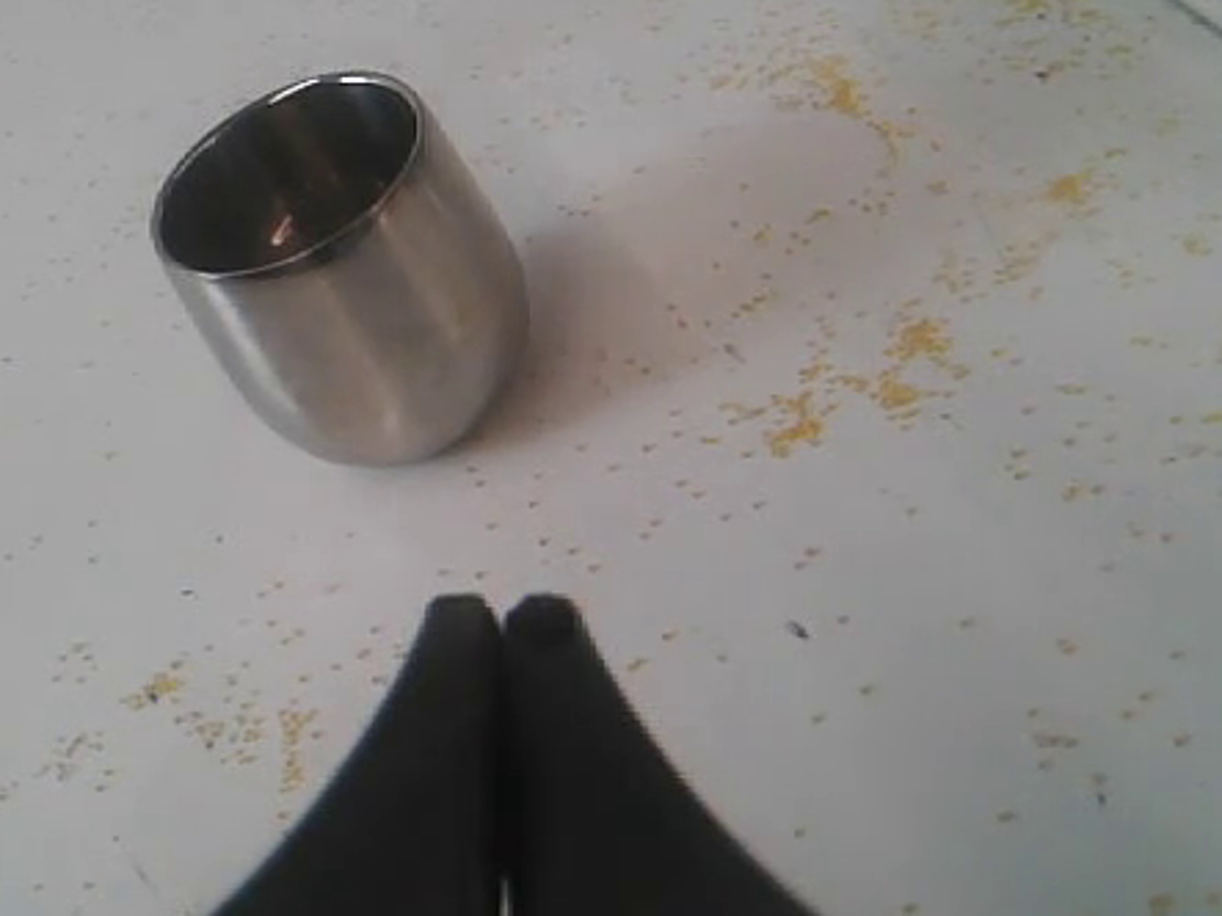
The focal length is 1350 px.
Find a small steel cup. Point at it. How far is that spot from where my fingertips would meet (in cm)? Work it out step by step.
Where the fingertips would meet: pixel (500, 695), depth ≈ 12.0 cm
Small steel cup: pixel (335, 249), depth ≈ 27.7 cm
Forward = object depth - fingertip depth = 27.7 - 12.0 = 15.7 cm
Right of the fingertips ≈ -3.2 cm
Down from the fingertips ≈ -4.9 cm
Total distance = √(forward² + right² + down²) = √(15.7² + (-3.2)² + (-4.9)²) = 16.8 cm
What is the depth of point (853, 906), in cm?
22.3
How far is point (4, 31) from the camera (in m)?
0.618
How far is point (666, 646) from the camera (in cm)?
26.9
